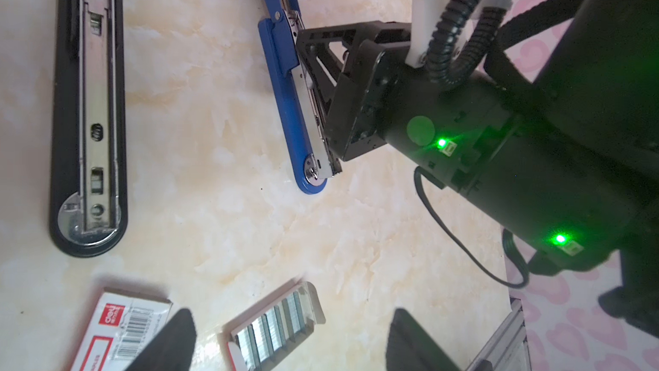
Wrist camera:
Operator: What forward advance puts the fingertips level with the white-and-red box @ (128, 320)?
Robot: Around 0.046 metres forward.
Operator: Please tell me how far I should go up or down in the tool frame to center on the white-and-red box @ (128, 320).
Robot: Go 0.060 metres down.
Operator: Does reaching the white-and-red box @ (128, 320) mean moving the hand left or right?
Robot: Left.
